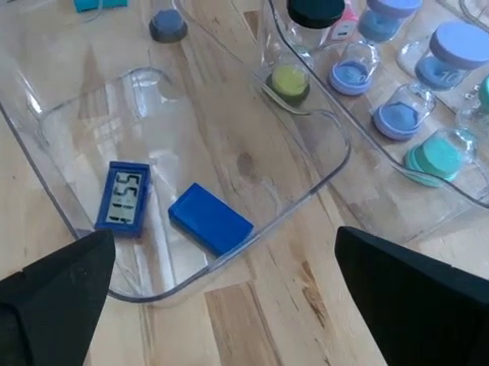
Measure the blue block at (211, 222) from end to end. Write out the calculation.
Physical span ≈ 6.0 cm
Opposite edges: (180, 197), (239, 244)
Span in pixels = √((239 - 180)² + (244 - 197)²) = 75 px
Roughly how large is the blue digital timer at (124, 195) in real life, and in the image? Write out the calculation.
Physical span ≈ 6.3 cm
Opposite edges: (117, 235), (130, 163)
Span in pixels = √((130 - 117)² + (235 - 163)²) = 73 px
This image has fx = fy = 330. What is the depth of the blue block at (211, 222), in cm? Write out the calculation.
Distance = focal length · physical span / span in pixels = 330 · 6.0 / 75 = 26.4 cm
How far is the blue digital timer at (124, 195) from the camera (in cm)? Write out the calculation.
Distance = focal length · physical span / span in pixels = 330 · 6.3 / 73 = 28.5 cm
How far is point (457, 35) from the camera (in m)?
0.249
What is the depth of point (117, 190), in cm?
27.2
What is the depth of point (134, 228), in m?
0.256
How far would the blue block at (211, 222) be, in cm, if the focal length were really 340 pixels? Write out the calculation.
Distance = focal length · physical span / span in pixels = 340 · 6.0 / 75 = 27.2 cm
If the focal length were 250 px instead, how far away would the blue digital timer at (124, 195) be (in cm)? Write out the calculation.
Distance = focal length · physical span / span in pixels = 250 · 6.3 / 73 = 21.6 cm
